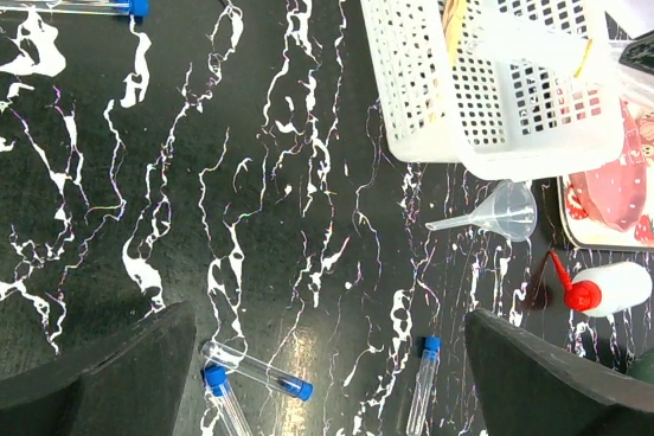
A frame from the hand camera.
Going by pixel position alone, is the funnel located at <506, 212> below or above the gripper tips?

above

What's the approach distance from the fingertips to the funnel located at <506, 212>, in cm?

23.8 centimetres

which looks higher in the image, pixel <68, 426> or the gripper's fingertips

the gripper's fingertips

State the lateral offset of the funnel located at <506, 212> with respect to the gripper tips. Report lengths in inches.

6.4 inches to the right

